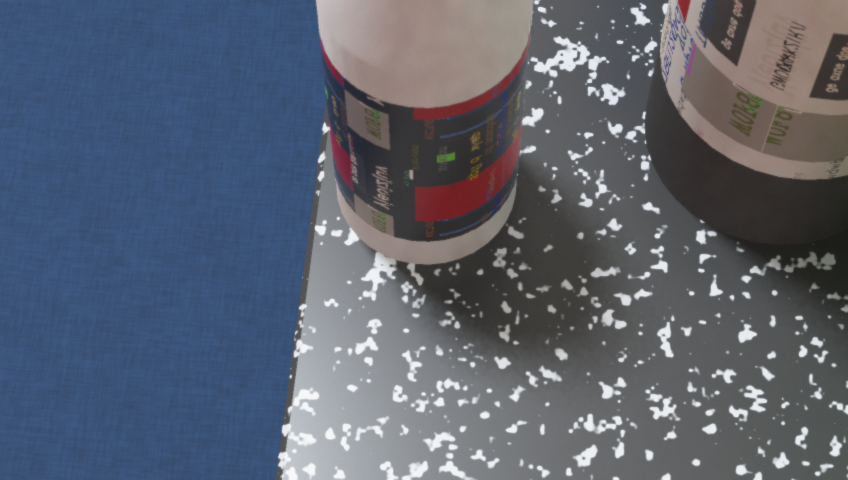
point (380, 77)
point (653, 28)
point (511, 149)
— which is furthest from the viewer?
point (653, 28)

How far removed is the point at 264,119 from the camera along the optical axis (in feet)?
4.797

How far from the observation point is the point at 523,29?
16.03 inches

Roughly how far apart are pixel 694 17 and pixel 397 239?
106 millimetres

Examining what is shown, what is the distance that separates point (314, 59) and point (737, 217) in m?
1.032

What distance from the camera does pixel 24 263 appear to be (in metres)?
1.403

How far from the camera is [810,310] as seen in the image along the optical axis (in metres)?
0.484

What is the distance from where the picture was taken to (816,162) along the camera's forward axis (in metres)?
0.449

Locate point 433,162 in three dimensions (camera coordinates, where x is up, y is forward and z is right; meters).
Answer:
(0.020, 0.436, 0.002)

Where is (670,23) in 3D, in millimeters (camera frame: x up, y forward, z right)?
(58, 455, 66)

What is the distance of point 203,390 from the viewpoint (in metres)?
1.353

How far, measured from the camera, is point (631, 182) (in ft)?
1.648

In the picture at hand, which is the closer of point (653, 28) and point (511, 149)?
point (511, 149)

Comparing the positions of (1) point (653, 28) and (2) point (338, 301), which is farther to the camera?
(1) point (653, 28)

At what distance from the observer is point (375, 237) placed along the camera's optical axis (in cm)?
48.5

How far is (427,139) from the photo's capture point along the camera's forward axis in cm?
42.5

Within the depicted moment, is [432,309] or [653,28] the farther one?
[653,28]

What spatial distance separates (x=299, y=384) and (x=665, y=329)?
0.104 metres

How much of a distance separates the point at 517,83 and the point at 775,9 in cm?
6.7

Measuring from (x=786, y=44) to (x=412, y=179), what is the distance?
0.102m

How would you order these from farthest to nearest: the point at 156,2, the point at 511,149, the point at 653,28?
the point at 156,2 → the point at 653,28 → the point at 511,149

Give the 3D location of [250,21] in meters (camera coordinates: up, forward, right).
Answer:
(0.193, 1.506, -0.153)

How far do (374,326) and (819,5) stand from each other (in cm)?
16.1
